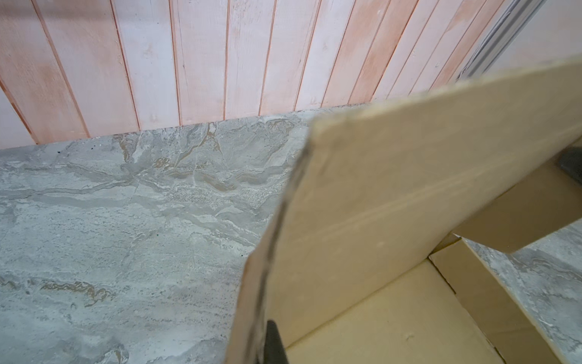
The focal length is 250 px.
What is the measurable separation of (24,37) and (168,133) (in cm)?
18.7

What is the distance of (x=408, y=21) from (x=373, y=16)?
3.43 inches

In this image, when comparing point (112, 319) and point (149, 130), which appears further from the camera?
point (149, 130)

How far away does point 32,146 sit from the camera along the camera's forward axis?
0.314m

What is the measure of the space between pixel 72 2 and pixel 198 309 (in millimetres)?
341

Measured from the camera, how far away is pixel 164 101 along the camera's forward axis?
0.379 meters

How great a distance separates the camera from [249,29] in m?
0.375

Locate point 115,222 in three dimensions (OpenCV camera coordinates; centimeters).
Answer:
(-21.4, 4.6, 28.3)

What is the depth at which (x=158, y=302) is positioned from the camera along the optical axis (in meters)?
0.246

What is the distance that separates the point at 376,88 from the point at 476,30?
24.9 cm

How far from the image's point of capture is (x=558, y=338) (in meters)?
0.356

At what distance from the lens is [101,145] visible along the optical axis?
0.344 meters

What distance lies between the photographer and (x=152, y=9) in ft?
0.984

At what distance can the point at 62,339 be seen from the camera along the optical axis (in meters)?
0.205

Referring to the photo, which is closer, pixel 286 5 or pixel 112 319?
pixel 112 319

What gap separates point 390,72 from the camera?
586mm

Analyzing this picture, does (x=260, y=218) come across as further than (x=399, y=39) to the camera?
No

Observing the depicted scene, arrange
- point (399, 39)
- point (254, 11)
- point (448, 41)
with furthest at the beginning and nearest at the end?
1. point (448, 41)
2. point (399, 39)
3. point (254, 11)

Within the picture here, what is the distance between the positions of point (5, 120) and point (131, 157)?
0.508 ft

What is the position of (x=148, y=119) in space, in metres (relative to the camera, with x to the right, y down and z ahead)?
(-0.229, -0.093, 0.384)

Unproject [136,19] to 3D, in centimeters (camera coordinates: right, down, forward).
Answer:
(-19.0, -18.5, 29.7)

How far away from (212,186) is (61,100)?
0.738 ft

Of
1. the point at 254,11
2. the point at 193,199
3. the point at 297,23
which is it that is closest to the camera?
the point at 193,199
